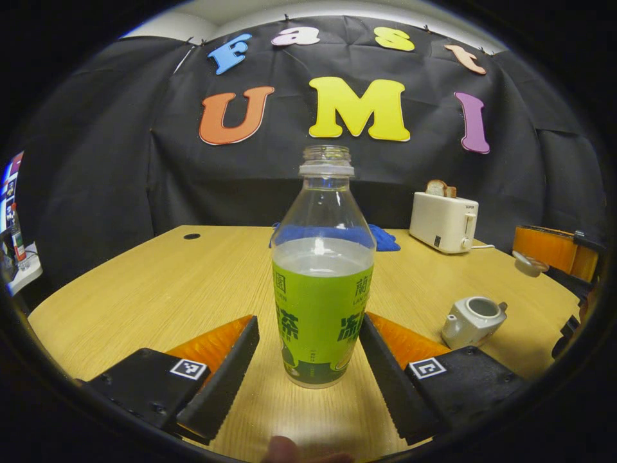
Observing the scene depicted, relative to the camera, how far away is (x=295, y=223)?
0.103 meters

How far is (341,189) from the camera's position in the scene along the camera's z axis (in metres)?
0.102

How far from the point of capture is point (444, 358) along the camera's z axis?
63 mm

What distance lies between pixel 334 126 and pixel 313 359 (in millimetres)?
662

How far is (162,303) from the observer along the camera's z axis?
0.216 meters

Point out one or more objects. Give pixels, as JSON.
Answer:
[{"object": "water bottle", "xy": [322, 270]}]

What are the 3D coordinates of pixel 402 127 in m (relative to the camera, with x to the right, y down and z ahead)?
(0.313, -0.396, 0.553)

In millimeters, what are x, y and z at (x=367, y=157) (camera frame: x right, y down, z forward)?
(186, -263, 589)

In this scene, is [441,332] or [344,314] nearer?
[344,314]

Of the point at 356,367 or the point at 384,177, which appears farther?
the point at 384,177

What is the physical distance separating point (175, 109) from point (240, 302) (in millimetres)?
873

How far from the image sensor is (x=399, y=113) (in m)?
0.537

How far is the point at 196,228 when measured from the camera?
62.1 cm

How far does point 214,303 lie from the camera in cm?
24.2

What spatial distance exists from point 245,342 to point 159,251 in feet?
1.487

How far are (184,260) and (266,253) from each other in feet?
0.604

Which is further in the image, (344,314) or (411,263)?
(411,263)

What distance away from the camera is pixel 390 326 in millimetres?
116
